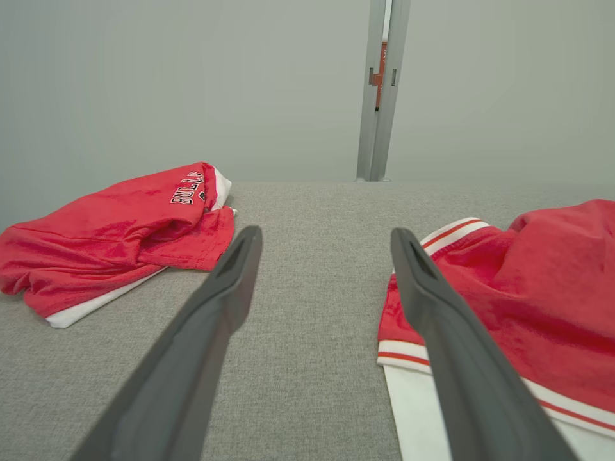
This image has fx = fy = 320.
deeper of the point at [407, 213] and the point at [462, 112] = The point at [462, 112].
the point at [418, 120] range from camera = 0.73 m.
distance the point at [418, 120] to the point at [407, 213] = 0.45 m.
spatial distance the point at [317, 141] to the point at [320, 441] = 0.65 m.
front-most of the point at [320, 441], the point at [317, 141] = The point at [320, 441].
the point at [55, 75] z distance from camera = 0.63 m.
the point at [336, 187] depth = 0.45 m.
